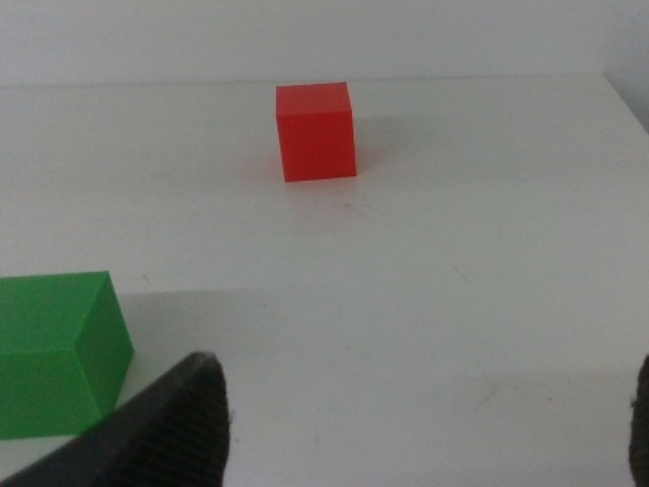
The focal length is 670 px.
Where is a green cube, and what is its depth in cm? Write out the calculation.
Pixel: (36, 357)
Edge pixels: (32, 277), (44, 435)
Span in the image = sqrt((44 - 32)**2 + (435 - 277)**2) = 158 px
Actual span ~ 6.9 cm
Distance from the camera = focal length * actual span / span in the image = 670 * 6.9 / 158 = 29.3 cm
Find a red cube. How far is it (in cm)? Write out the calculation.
Pixel: (315, 120)
Edge pixels: (311, 83), (319, 179)
Span in the image = sqrt((319 - 311)**2 + (179 - 83)**2) = 96 px
Actual span ~ 7.0 cm
Distance from the camera = focal length * actual span / span in the image = 670 * 7.0 / 96 = 48.9 cm
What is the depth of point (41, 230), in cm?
42.6
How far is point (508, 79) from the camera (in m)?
0.63
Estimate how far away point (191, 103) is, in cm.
58.0
